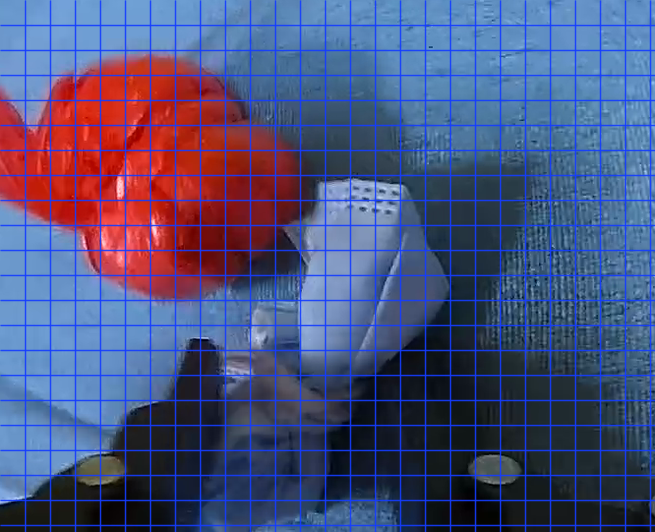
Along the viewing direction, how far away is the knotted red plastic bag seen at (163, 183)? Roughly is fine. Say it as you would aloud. twelve centimetres
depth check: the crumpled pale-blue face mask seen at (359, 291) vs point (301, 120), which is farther point (301, 120)
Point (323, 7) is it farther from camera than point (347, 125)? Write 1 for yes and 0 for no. 1
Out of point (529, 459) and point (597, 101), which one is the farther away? point (597, 101)
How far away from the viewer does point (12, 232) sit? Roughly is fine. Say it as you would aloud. twenty-one centimetres
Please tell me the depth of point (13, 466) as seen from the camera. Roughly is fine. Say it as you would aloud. sixteen centimetres
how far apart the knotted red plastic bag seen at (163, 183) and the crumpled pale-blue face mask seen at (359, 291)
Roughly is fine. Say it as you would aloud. five centimetres
